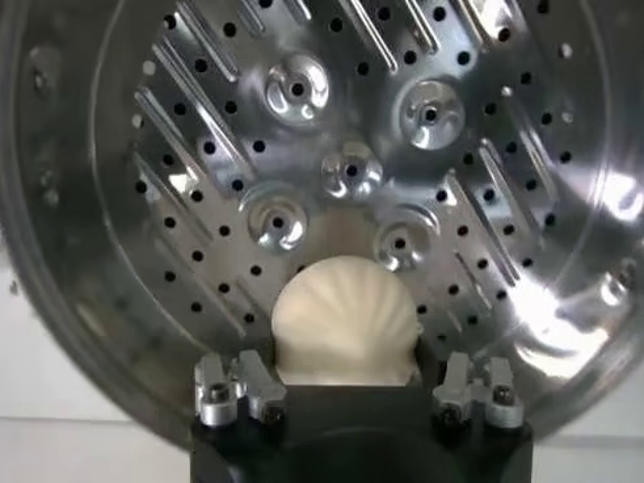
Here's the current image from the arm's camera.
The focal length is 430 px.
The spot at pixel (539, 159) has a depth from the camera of 23 centimeters.
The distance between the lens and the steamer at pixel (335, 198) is 25 centimeters.
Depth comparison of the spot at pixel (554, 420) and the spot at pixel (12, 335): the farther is the spot at pixel (12, 335).
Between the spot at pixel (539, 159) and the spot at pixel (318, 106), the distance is 12 centimeters.
